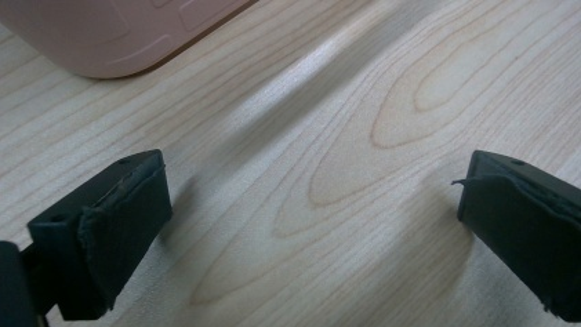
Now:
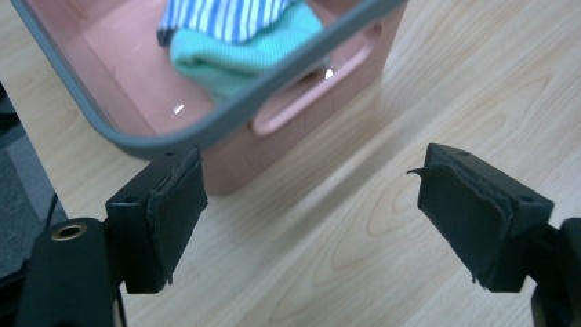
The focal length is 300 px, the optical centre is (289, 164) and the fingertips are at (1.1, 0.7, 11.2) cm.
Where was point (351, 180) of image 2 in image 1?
[343, 59]
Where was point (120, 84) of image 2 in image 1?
out of view
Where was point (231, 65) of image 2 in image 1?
out of view
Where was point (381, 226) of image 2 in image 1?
[395, 134]
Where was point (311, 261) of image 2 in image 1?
[271, 193]
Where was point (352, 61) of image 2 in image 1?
out of view
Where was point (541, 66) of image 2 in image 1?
out of view
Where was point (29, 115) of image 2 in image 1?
out of view
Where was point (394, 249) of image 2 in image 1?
[418, 170]
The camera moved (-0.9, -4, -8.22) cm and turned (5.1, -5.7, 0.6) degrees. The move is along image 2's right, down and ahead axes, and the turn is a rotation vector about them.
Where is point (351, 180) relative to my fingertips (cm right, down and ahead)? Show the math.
Match in image 1: (343, 59)
Lens distortion: small
Without the rotation = (343, 59) rotated by (-5.1, 5.7, -0.6) degrees = (372, 85)
Parallax in y = 85 - 180 = -95 px
Pixels from centre = 85 - 164 = -79 px
Depth = (focal length · move down - pixels from centre · move ahead) / parallax = (300 · (-4) - (-79) · (-8.22)) / (-95) = (-1200 - 649.38) / (-95) = -1849.38 / (-95) = 19.5 cm
Right of the camera = (x - centre x) · depth / focal length = (351 - 289) · 19.5 / 300 = 4.0 cm
Down from the camera = (y - centre y) · depth / focal length = (180 - 164) · 19.5 / 300 = 1.0 cm
Offset = (right, down, depth) - fingertips = (4.0, 1.0, 19.5) - (1.1, 0.7, 11.2) = (2.9, 0.3, 8.3) cm
If I closed now, would that point be between the fingertips? no
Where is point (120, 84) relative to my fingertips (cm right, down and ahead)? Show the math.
Match in image 1: out of view, so can't triangulate
Depth by eye ≈ 24.6 cm
Right of the camera = (x - centre x) · depth / focal length = (120 - 289) · 24.6 / 300 = -13.9 cm
Down from the camera = (y - centre y) · depth / focal length = (84 - 164) · 24.6 / 300 = -6.6 cm
Offset = (right, down, depth) - fingertips = (-13.9, -6.6, 24.6) - (1.1, 0.7, 11.2) = (-15.0, -7.3, 13.4) cm
If I closed now, would that point be between the fingertips? no
